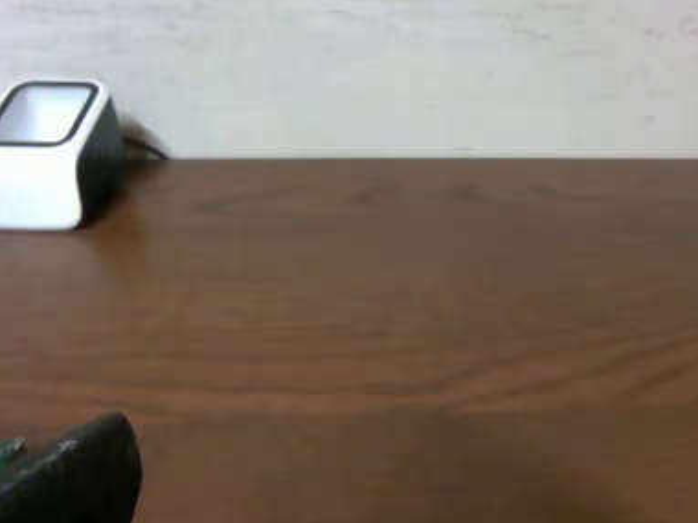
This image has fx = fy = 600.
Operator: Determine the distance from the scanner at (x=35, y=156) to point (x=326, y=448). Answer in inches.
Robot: 12.3 inches
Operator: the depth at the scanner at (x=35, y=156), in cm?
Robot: 45.6 centimetres
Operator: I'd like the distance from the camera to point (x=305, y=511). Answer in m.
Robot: 0.265 metres
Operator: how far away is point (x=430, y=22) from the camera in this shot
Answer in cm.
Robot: 51.6 centimetres
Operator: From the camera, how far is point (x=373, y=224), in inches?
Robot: 18.8 inches
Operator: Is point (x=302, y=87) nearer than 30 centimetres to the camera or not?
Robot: No
